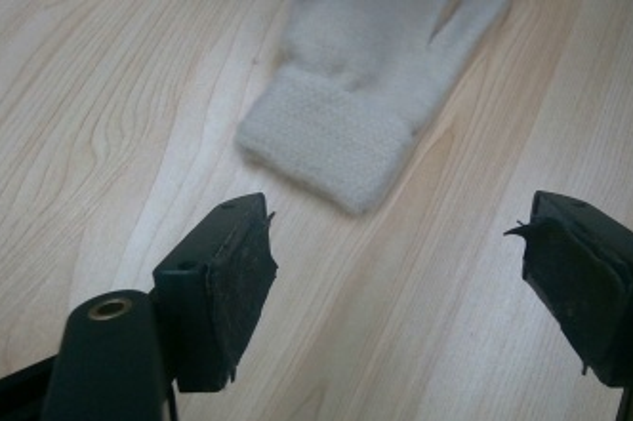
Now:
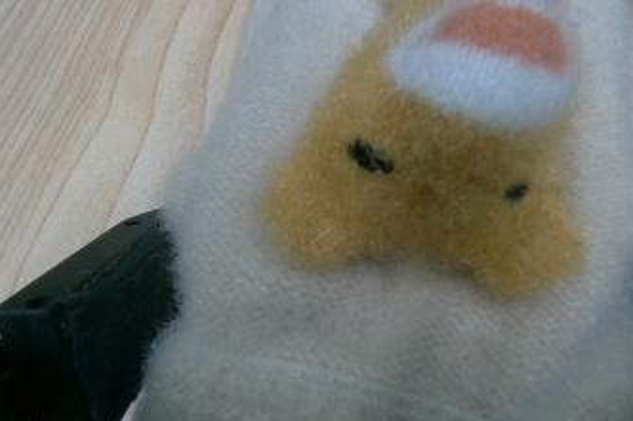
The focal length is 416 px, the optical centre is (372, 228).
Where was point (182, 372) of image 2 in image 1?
[311, 48]
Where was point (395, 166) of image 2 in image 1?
out of view
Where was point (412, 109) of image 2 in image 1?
out of view
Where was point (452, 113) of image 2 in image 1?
out of view
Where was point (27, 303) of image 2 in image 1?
on the gripper
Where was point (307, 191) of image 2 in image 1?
out of view
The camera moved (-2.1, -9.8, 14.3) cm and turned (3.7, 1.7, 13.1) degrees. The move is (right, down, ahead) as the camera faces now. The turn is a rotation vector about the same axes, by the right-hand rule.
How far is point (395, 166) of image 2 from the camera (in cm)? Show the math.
In image 1: out of view, so can't triangulate
Estimated depth ≈ 6.8 cm
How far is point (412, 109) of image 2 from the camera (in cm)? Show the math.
In image 1: out of view, so can't triangulate
Estimated depth ≈ 6.6 cm
